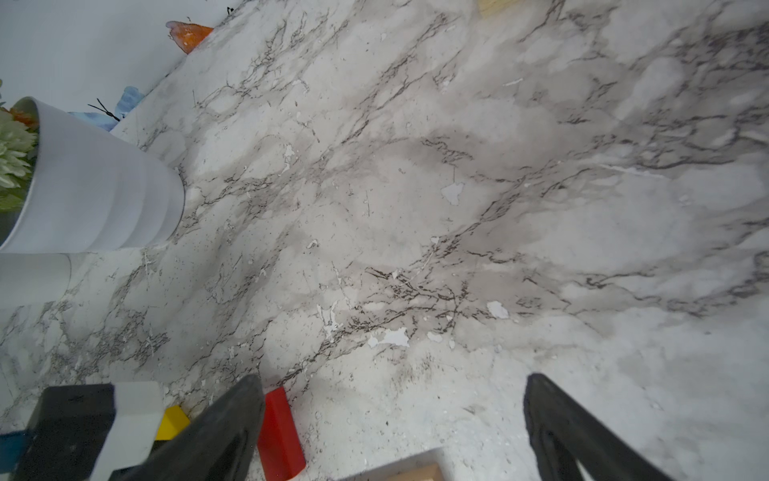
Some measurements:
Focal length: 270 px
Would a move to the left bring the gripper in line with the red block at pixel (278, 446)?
yes
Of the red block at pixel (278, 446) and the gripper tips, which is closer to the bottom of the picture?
the red block at pixel (278, 446)
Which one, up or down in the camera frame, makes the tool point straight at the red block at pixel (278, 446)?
down
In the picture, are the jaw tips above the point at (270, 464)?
yes
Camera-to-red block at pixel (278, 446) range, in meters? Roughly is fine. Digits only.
0.21
